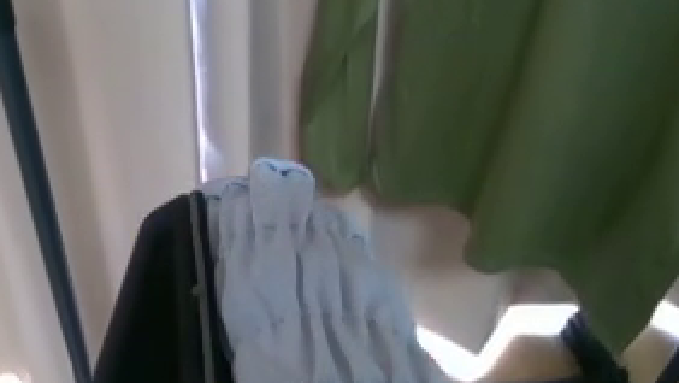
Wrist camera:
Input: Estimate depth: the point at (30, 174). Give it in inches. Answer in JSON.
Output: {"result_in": 25}
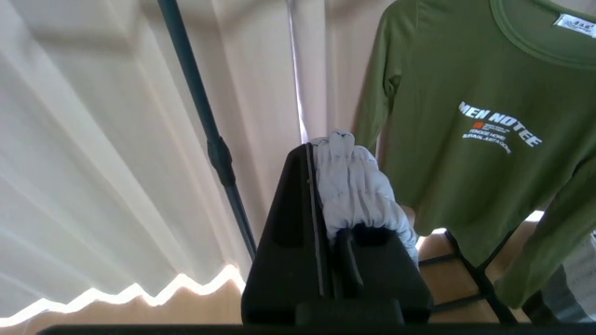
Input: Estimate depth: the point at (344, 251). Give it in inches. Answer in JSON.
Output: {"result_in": 3}
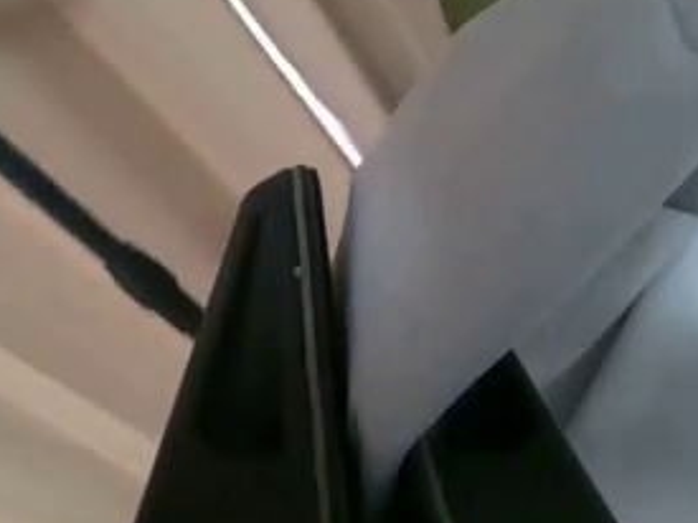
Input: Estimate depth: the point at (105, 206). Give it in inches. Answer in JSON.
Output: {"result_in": 30}
